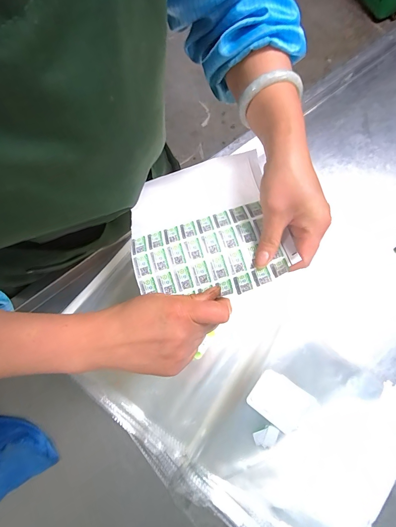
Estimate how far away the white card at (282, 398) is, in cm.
44.4
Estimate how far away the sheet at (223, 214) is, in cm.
35.6
